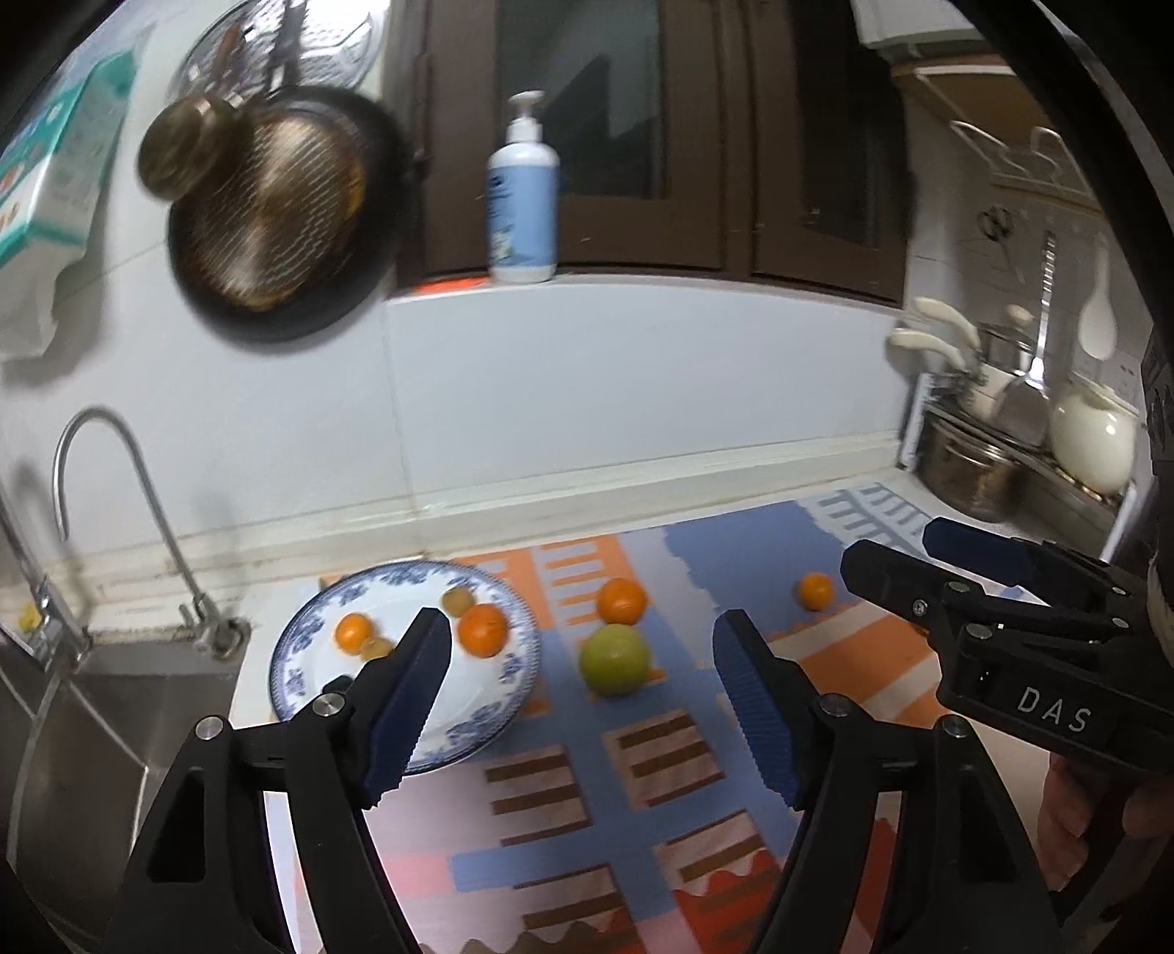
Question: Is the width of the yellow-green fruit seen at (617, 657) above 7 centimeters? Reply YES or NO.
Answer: NO

